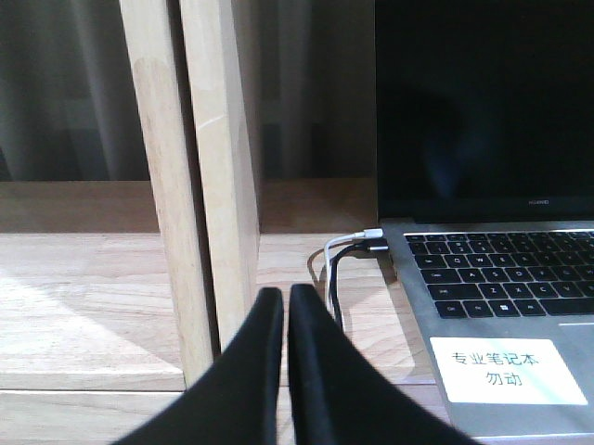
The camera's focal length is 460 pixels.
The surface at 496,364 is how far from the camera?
In camera coordinates, the surface at 496,364 has a depth of 28.9 centimetres.
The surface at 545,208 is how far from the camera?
In camera coordinates, the surface at 545,208 has a depth of 44.4 centimetres.
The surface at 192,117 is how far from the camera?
In camera coordinates, the surface at 192,117 has a depth of 23.5 centimetres.
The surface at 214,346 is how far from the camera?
In camera coordinates, the surface at 214,346 has a depth of 29.8 centimetres.
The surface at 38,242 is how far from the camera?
In camera coordinates, the surface at 38,242 has a depth of 44.6 centimetres.
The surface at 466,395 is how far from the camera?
In camera coordinates, the surface at 466,395 has a depth of 27.0 centimetres.
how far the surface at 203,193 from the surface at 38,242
The vector from the surface at 203,193 to the surface at 38,242 has a length of 28.3 centimetres.
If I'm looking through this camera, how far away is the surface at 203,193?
The z-distance from the camera to the surface at 203,193 is 24.5 centimetres.
